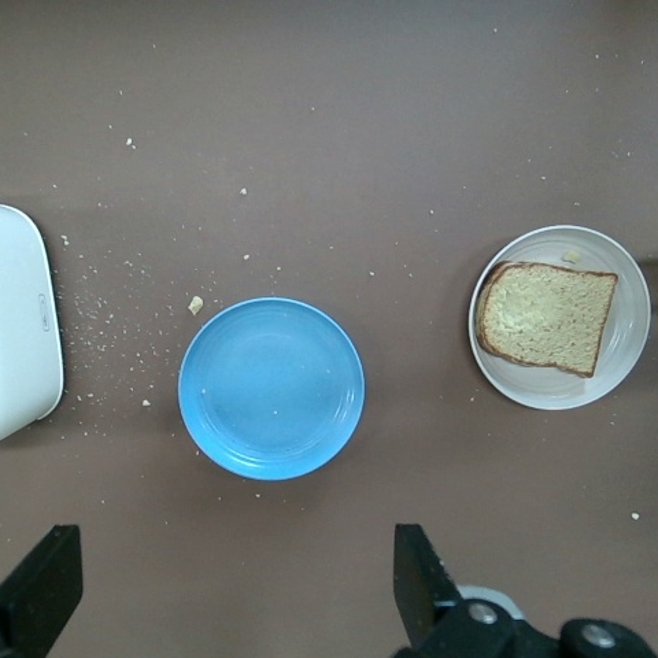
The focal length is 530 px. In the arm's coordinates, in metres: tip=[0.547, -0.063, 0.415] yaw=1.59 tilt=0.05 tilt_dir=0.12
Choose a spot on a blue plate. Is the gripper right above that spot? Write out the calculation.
Blue plate: at (272, 388)
Where the gripper would land: (262, 340)
Offset right in the picture ≈ 0.010 m
Offset up in the picture ≈ -0.054 m
Picture right, in the arm's axes = (cos(yaw), sin(yaw)) = (cos(1.59), sin(1.59)) = (-0.019, 1.000)
Picture up, in the arm's axes = (-sin(yaw), cos(yaw)) = (-1.000, -0.019)
Move = offset right × picture right + offset up × picture up = 0.010 × (-0.019, 1.000) + (-0.054) × (-1.000, -0.019) = (0.054, 0.011) m
New position = tip + move = (0.547, -0.063) + (0.054, 0.011) = (0.601, -0.052) m
Length of the move = √(0.054² + 0.011²) = 0.055 m
Lined up (within 0.02 m)? 0.055 ≥ 0.02, so no
